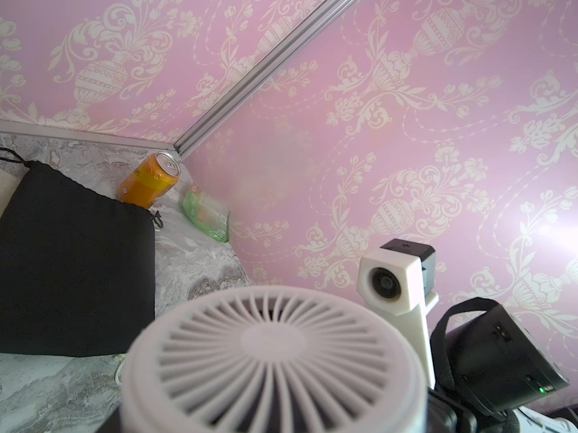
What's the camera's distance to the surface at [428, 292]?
179 mm
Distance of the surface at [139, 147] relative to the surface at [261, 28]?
378 mm
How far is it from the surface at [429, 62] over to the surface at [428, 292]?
612 mm
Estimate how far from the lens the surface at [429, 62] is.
617 mm
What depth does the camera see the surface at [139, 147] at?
623 mm
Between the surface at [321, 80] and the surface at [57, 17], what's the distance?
526 mm
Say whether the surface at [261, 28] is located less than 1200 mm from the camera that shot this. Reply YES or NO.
YES
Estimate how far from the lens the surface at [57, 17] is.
328 mm
